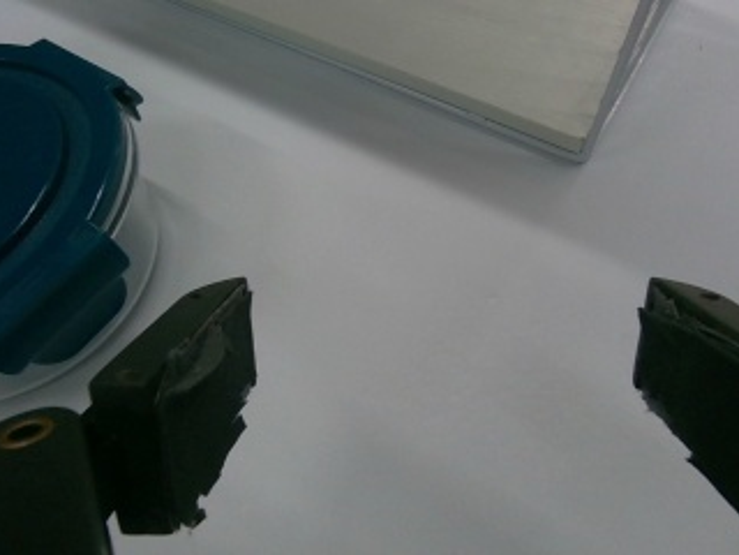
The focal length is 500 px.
[request] How far into the scene is the spot at pixel 657,507, counting from the camera?
[reply] about 17.0 cm
[request] Check if the spot at pixel 569,38 is closer to camera than the spot at pixel 585,135. (Y/N)
[reply] N
[request] What distance separates the spot at pixel 726,465 from the camera?
[reply] about 7.2 cm
[request] Is the spot at pixel 629,389 or is the spot at pixel 606,165 the farther one from the camera?
[reply] the spot at pixel 606,165
[request] Where along the depth axis is the spot at pixel 213,188, counting from the camera?
[reply] about 25.9 cm
